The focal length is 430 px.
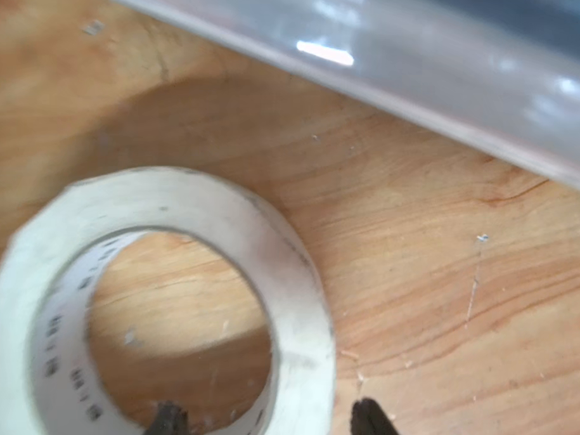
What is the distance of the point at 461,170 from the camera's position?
0.555ft

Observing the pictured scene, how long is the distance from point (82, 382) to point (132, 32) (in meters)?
0.131

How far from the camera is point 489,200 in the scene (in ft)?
0.554

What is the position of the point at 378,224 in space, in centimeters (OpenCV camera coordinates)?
(3.4, 0.2, 17.0)

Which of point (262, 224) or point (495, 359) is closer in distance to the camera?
point (262, 224)

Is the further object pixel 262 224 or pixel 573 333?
pixel 573 333

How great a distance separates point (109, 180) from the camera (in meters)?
0.136

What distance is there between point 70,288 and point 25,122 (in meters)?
0.074

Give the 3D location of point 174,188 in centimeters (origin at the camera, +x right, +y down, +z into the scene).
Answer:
(-3.8, -0.9, 13.5)

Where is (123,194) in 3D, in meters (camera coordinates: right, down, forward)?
(-0.054, -0.007, 0.136)

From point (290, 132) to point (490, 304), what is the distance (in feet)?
0.325

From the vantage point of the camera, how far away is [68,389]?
154mm

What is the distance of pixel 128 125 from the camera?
171 millimetres

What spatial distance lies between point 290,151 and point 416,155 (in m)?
0.049

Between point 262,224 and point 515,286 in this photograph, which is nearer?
point 262,224

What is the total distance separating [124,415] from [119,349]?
2.4 centimetres

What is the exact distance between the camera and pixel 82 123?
172mm

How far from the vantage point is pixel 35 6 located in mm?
171

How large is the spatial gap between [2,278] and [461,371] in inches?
6.58

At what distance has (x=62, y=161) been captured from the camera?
17.2cm

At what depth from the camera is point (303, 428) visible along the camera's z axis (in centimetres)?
13.7
